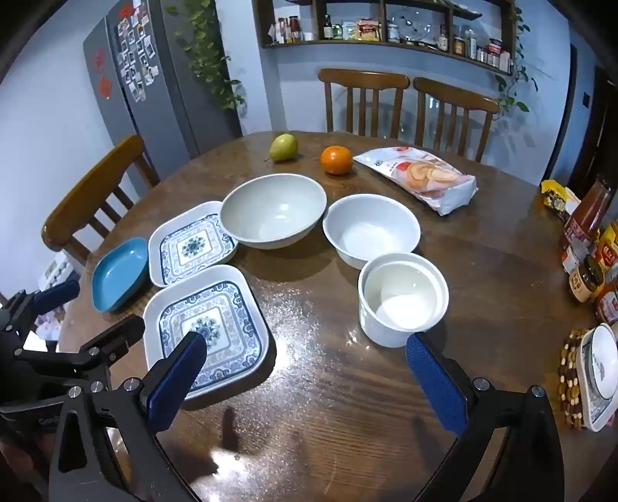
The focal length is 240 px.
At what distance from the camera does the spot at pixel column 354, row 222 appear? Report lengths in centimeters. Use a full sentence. Seen from the camera, the spot at pixel column 354, row 222 lies at a depth of 32.2 cm.
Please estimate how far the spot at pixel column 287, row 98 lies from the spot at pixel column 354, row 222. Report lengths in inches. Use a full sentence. The segment joining the spot at pixel column 287, row 98 and the spot at pixel column 354, row 222 has a length of 53.6 in.
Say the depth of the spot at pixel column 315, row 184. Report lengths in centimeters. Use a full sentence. The spot at pixel column 315, row 184 appears at a camera distance of 31.4 cm.
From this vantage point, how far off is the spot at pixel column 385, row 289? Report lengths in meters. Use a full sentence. From the lens, the spot at pixel column 385, row 289 is about 0.245 m away.
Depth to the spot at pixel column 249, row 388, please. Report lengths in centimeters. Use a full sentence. From the viewpoint of this photo, the spot at pixel column 249, row 388 is 21.0 cm away.
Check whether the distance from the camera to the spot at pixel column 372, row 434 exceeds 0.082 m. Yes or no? Yes.
